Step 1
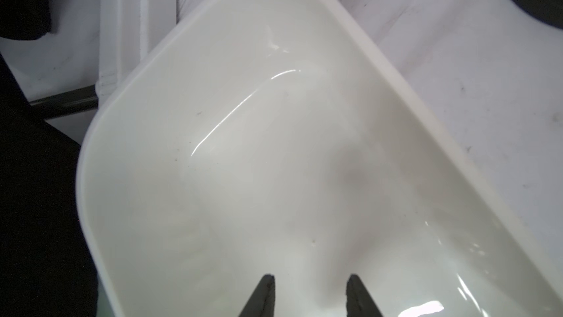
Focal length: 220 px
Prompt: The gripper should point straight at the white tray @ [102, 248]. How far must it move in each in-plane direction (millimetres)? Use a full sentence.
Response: For a straight-on approach to the white tray @ [102, 248], shift the end effector 107 mm left and 0 mm up.

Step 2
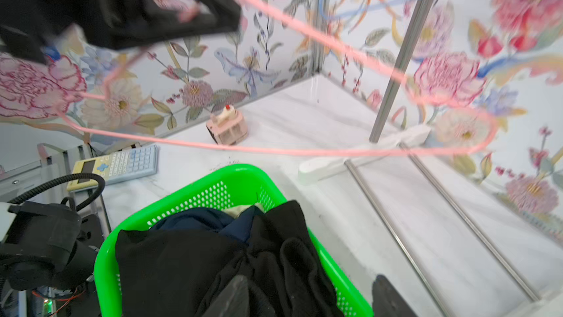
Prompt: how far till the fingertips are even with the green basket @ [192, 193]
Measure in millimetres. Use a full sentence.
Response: The forward distance from the fingertips along the gripper's axis to the green basket @ [192, 193] is 256 mm.

